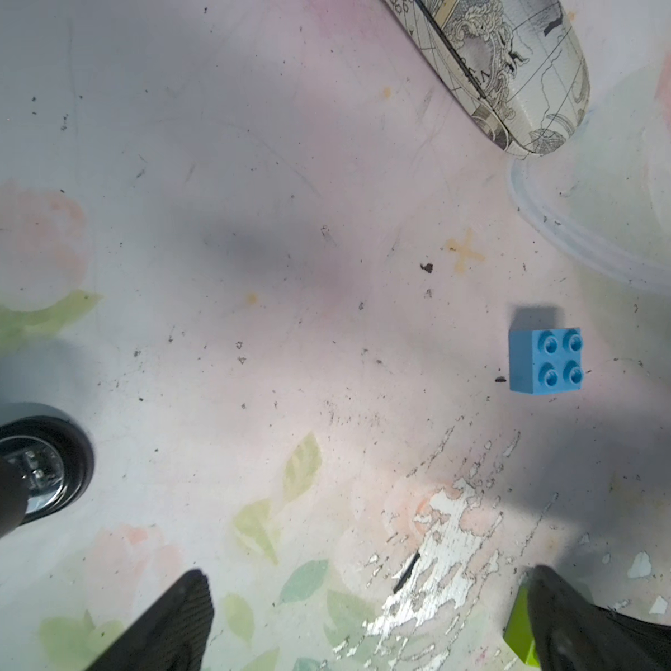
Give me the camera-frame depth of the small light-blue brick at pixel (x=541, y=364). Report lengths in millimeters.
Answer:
198 mm
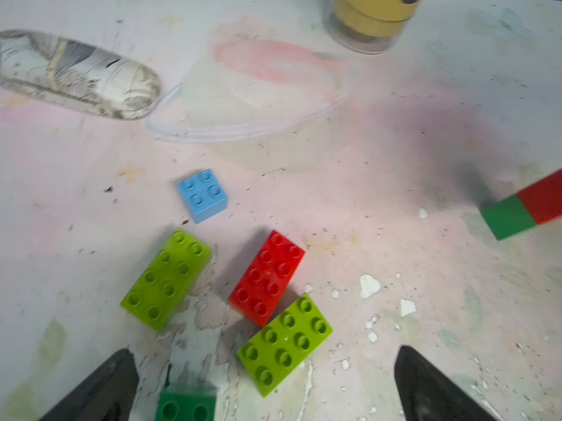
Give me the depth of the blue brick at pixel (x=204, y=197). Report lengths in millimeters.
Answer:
220 mm
